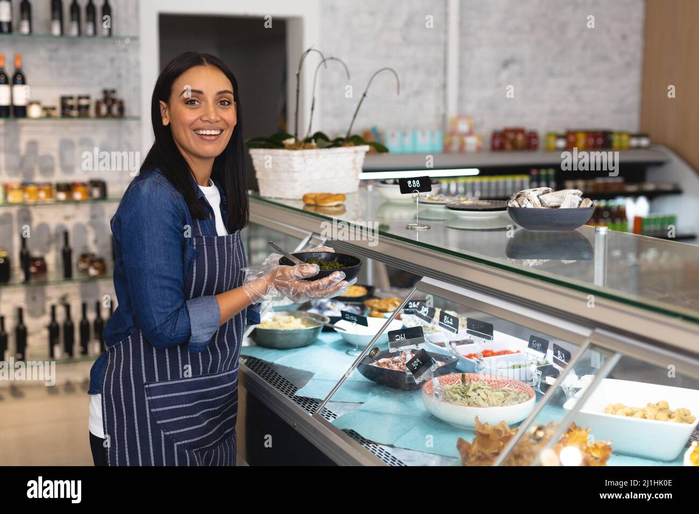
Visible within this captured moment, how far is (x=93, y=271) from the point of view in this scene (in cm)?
516

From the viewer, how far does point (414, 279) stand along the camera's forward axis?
509 cm

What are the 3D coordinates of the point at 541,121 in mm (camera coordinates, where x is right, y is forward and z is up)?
(1847, 6914, 1308)

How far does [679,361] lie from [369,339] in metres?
1.61

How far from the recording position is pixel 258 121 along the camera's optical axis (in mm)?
8438

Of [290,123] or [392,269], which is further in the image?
[290,123]

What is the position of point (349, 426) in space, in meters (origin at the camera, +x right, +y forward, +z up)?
(0.00, 2.07, -0.49)

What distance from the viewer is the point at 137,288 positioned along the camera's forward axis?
1.81 meters

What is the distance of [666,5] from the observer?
23.0 ft

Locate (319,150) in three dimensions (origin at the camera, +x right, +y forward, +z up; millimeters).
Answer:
(-129, 3104, 462)

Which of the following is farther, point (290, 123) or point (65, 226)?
point (290, 123)

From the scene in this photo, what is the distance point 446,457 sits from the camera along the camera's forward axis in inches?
73.0

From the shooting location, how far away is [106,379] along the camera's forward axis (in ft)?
6.61

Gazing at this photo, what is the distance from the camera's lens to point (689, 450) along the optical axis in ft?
6.21

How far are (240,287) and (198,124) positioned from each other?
0.45 meters

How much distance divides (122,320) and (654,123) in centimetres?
655

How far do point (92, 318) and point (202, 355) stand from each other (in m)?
3.54

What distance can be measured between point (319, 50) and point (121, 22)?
5.37 ft

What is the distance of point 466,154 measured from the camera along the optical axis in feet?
19.7

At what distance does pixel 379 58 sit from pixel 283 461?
4.53 metres
